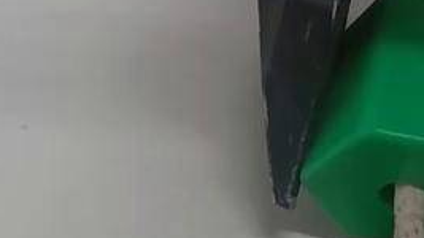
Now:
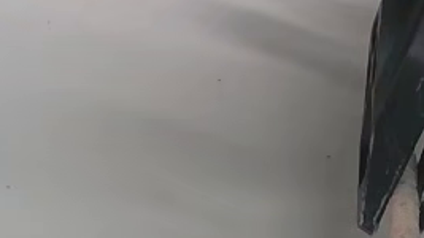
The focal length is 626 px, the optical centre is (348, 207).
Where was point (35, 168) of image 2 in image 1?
[42, 146]
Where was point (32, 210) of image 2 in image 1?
[38, 196]
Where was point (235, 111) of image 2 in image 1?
hidden
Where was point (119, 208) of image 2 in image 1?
[138, 189]
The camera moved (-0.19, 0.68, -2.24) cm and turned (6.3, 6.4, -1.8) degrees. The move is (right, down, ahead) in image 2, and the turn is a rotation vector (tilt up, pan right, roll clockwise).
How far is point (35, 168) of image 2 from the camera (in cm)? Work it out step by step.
Match in image 1: (42, 146)
Lens distortion: small
Corrected for the turn = (42, 146) rotated by (-6.3, -6.4, 1.8) degrees = (-47, 202)
Disparity in x = -47 - 35 = -82 px
Pixels from centre = -47 - 348 = -395 px
Depth = (focal length * move right - pixels from centre * move ahead) / disparity = (626 * (-0.19) - (-395) * (-2.24)) / (-82) = (-118.94 - 884.8) / (-82) = -1003.74 / (-82) = 12.2 cm
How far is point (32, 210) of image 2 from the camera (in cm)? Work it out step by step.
Match in image 1: (38, 196)
Lens distortion: small
Corrected for the turn = (38, 196) rotated by (-6.3, -6.4, 1.8) degrees = (-56, 255)
Disparity in x = -56 - 32 = -88 px
Pixels from centre = -56 - 348 = -404 px
Depth = (focal length * move right - pixels from centre * move ahead) / disparity = (626 * (-0.19) - (-404) * (-2.24)) / (-88) = (-118.94 - 904.96) / (-88) = -1023.9 / (-88) = 11.6 cm
